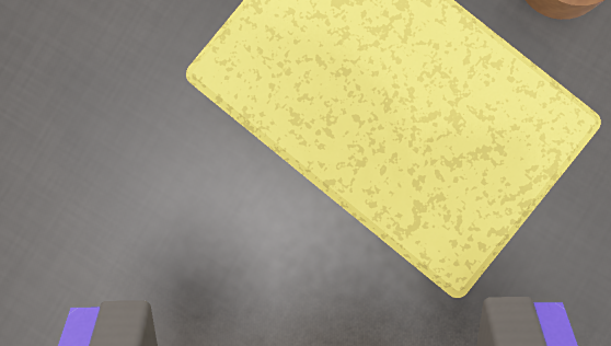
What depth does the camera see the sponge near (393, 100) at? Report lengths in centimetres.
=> Estimated at 20.2 centimetres.
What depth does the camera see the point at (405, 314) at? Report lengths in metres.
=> 0.236 metres, roughly.
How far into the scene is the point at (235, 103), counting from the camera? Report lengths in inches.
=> It's about 8.0 inches away.
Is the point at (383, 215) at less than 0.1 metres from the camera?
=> no
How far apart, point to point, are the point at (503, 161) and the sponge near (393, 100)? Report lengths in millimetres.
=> It comes to 31 millimetres.
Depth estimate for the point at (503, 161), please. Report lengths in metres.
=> Roughly 0.201 metres from the viewpoint.
